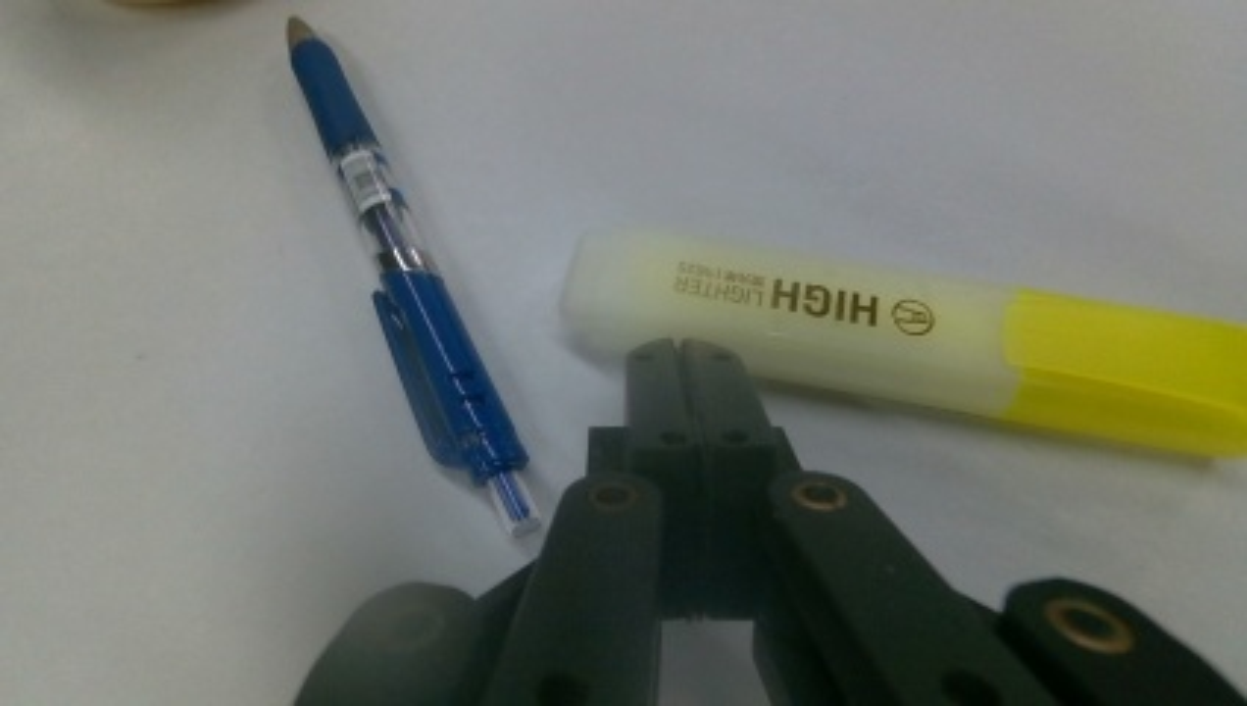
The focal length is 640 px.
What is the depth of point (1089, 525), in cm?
10.9
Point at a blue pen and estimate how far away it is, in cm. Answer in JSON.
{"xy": [451, 395], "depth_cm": 11.6}
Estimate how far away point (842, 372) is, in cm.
11.4
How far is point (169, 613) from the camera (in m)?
0.11
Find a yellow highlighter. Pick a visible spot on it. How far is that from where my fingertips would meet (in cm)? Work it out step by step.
Where the fingertips would meet: pixel (673, 389), depth ~ 11.2 cm
Yellow highlighter: pixel (1116, 372), depth ~ 10.5 cm
Forward = object depth - fingertip depth = 10.5 - 11.2 = -0.7 cm
Right of the fingertips ~ 7.3 cm
Down from the fingertips ~ -0.3 cm
Total distance = sqrt(forward**2 + right**2 + down**2) = sqrt((-0.7)**2 + 7.3**2 + (-0.3)**2) = 7.3 cm
